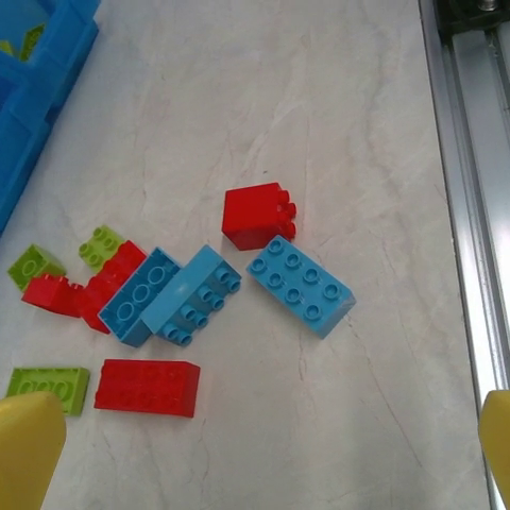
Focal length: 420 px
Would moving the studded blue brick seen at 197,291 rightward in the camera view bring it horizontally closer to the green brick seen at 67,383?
No.
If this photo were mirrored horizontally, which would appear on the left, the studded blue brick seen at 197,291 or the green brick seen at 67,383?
The studded blue brick.
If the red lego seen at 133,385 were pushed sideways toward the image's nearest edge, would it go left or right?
Left.
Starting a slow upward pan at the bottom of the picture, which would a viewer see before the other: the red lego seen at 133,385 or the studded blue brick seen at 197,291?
The red lego.
